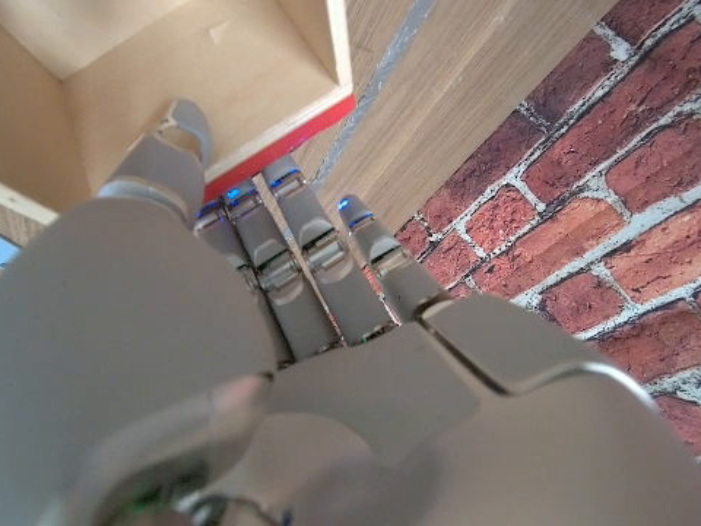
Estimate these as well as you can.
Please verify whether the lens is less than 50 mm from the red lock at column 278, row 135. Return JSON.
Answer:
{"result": false}
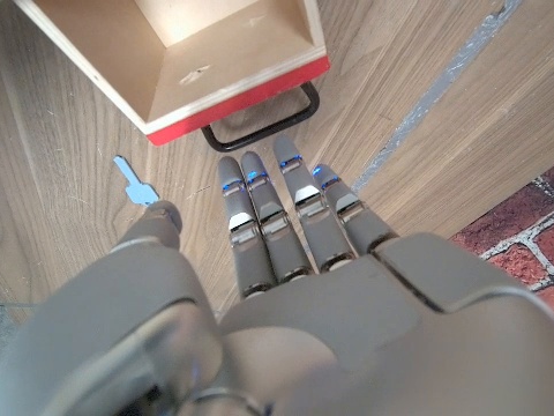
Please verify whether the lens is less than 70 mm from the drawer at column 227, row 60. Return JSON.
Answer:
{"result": false}
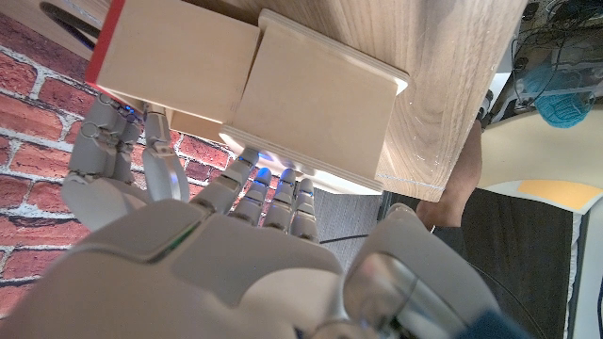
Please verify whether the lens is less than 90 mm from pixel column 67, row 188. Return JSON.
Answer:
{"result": false}
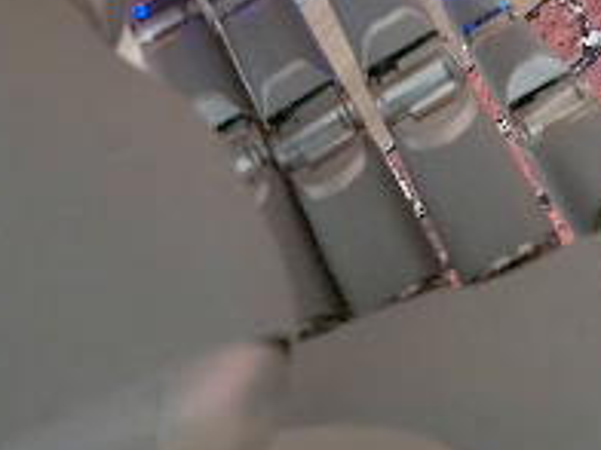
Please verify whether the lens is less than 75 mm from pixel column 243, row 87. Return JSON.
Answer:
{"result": false}
